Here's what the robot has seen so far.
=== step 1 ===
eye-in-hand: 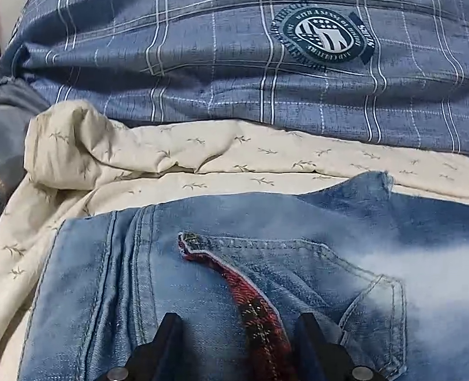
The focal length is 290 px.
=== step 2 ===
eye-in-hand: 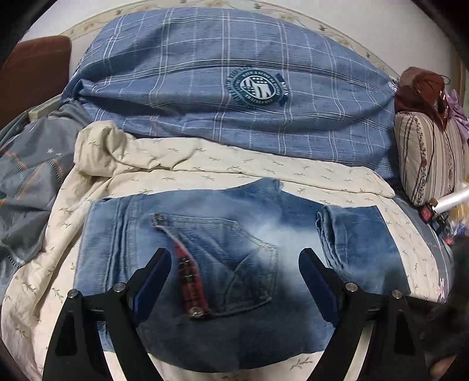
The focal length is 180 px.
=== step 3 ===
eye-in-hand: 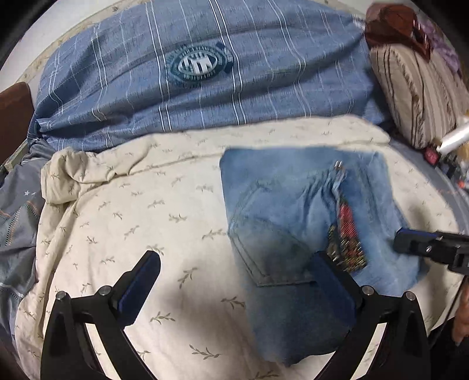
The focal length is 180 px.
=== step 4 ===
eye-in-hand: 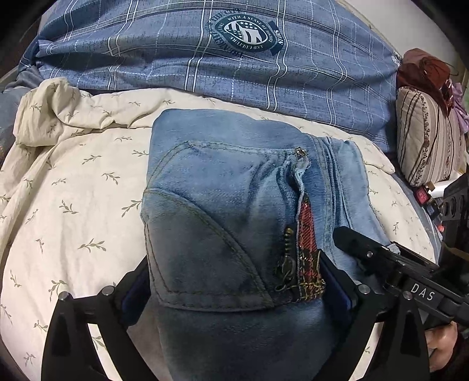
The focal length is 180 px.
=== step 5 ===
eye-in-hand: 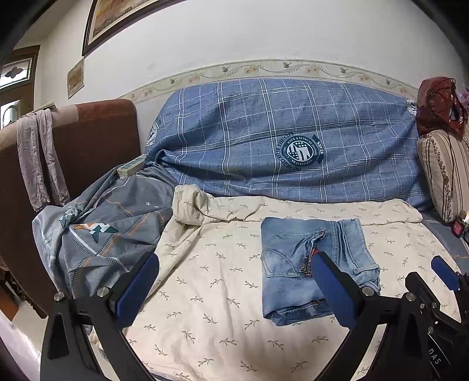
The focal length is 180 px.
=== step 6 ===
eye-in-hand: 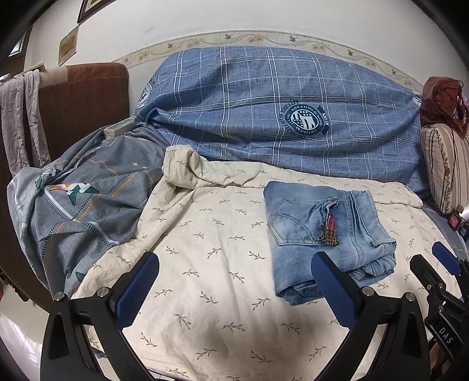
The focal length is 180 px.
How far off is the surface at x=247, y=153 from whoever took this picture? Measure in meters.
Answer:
about 0.498 m
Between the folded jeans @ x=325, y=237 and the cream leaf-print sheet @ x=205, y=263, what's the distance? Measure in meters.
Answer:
about 0.175 m
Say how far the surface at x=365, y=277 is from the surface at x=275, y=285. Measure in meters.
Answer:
about 0.144 m
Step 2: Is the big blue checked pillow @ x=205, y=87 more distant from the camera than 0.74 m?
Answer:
no
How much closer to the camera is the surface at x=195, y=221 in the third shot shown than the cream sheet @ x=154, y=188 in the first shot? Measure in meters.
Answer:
0.094 m
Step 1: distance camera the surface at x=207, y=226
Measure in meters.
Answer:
about 0.175 m
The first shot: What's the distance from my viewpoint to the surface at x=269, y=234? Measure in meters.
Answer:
about 0.177 m
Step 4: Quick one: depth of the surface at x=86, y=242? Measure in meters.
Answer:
about 0.104 m
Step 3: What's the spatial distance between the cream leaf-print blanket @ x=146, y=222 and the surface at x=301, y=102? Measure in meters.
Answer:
about 0.399 m
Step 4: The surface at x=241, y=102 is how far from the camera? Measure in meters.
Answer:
about 0.292 m
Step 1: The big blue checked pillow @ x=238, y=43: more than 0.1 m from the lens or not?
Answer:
yes
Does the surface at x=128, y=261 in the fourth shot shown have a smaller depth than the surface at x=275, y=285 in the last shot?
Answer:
yes
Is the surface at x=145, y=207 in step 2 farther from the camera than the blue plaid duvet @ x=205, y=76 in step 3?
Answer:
no
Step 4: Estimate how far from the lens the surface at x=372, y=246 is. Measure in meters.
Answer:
about 0.103 m
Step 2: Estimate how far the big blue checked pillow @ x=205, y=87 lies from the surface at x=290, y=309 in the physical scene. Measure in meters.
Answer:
about 0.418 m
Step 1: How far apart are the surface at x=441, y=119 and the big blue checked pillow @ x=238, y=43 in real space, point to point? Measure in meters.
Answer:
about 0.336 m
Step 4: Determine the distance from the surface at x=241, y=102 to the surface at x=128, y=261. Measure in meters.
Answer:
about 0.302 m
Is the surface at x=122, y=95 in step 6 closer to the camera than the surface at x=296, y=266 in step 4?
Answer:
no
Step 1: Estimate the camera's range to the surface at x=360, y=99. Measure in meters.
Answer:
about 0.373 m
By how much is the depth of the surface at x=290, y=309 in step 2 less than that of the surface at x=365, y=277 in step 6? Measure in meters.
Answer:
0.053 m
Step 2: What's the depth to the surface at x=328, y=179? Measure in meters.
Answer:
about 0.368 m
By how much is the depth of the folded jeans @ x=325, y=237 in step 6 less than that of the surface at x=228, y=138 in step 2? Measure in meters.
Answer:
0.172 m
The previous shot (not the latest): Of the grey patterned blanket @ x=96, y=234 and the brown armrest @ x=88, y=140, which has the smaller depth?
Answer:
the grey patterned blanket
